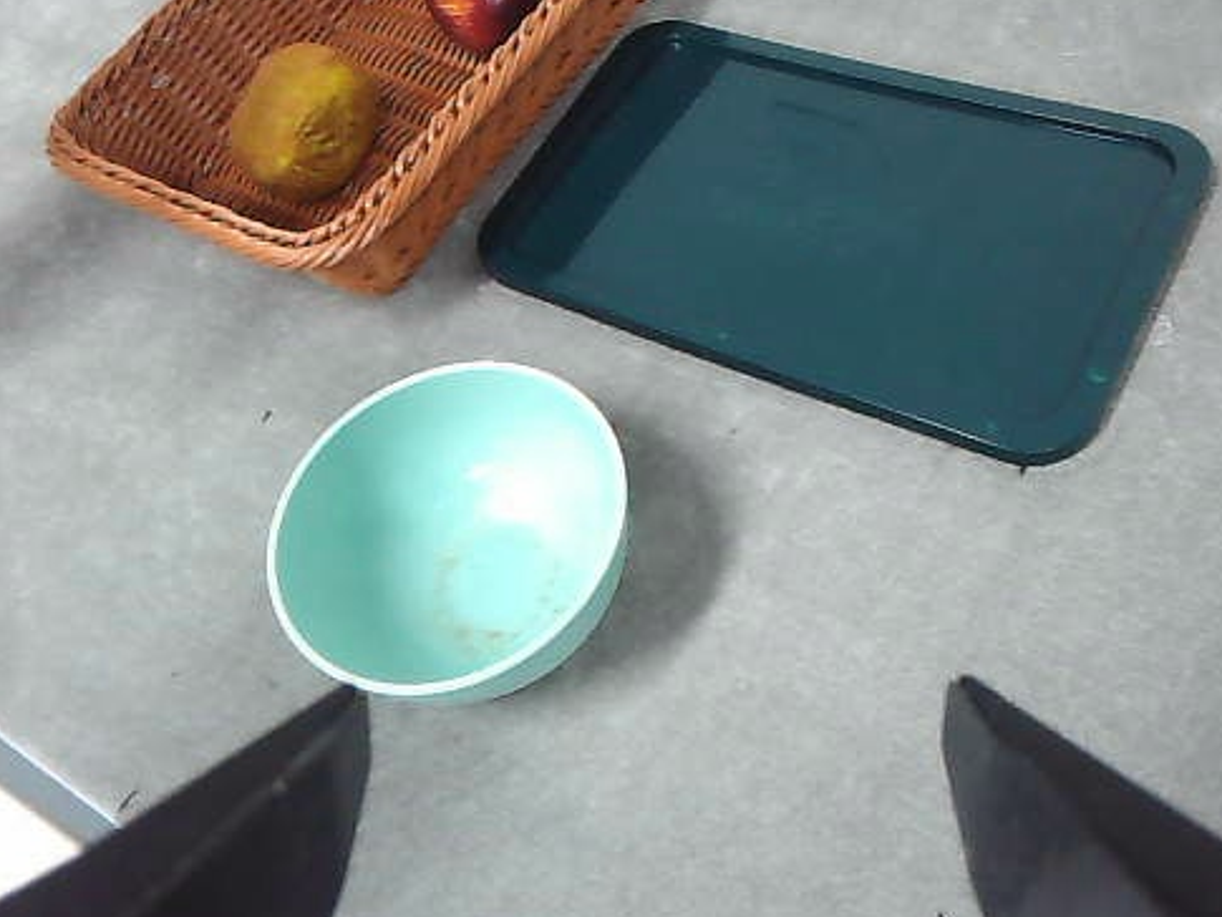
Please estimate the real-world length of the dark teal flat tray, taking its longest visible dimension. In metres, please. Return JSON.
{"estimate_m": 0.269}
what is distance of the dark teal flat tray to the camera
In metres, please. Return JSON.
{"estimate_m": 0.457}
